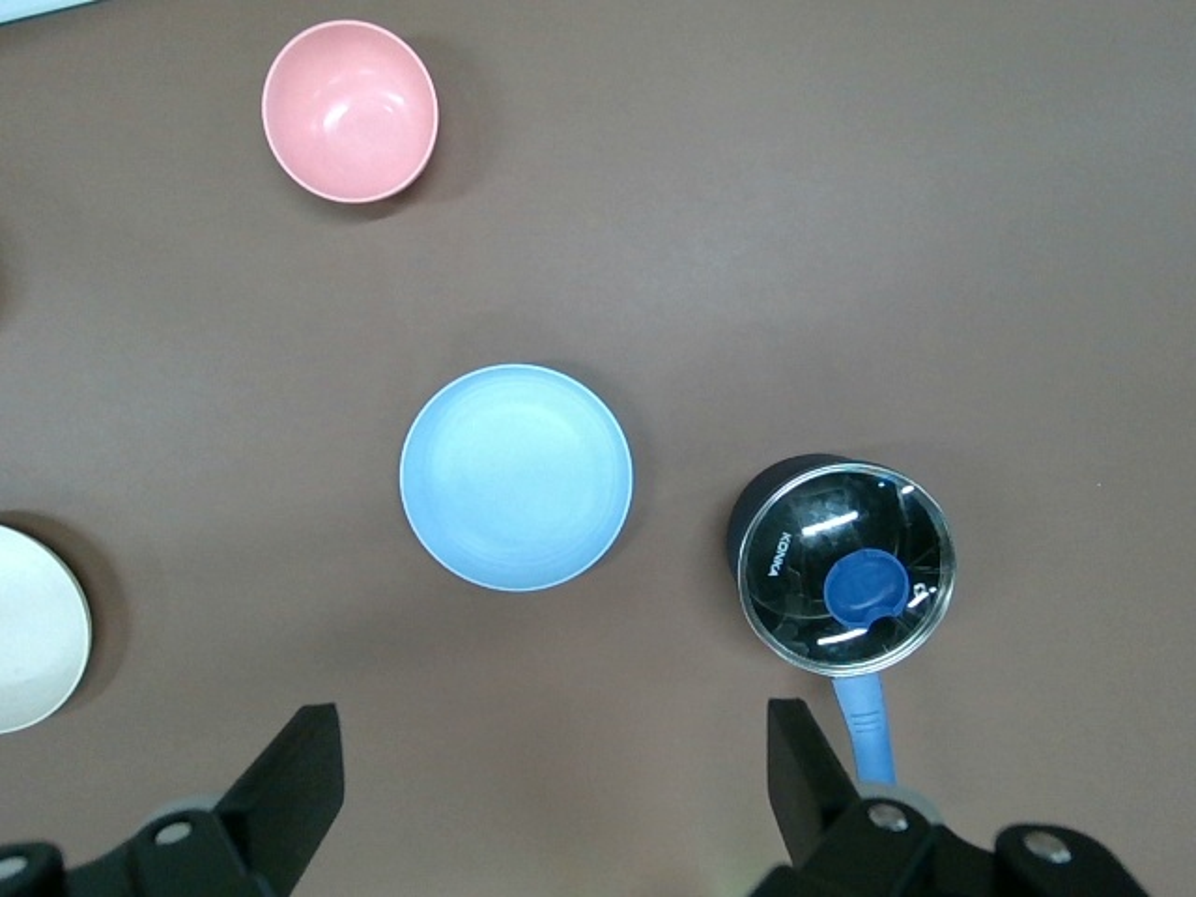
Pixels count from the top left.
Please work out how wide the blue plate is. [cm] 20
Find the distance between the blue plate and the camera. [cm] 64
